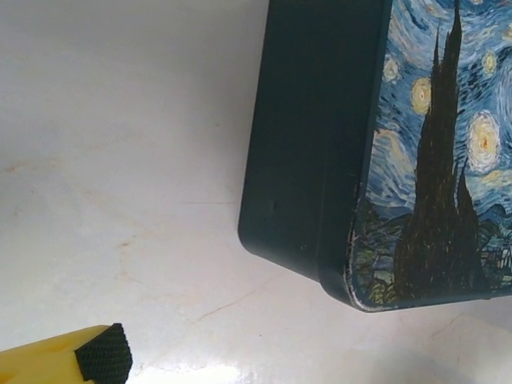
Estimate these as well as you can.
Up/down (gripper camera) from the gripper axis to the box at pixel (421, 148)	Up.
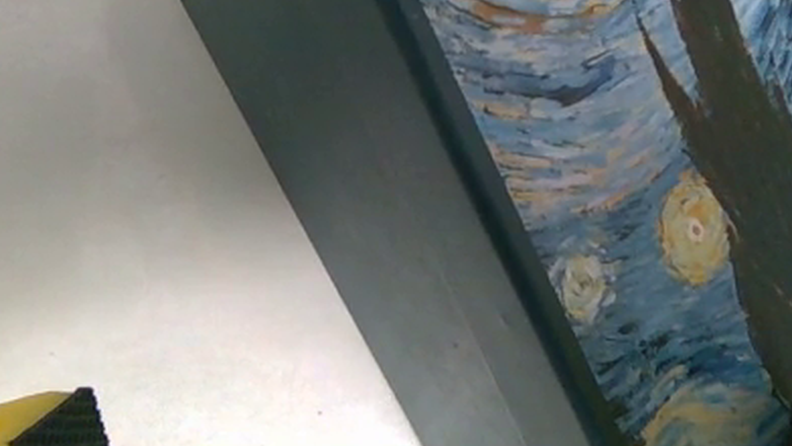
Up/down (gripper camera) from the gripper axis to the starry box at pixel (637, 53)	Up.
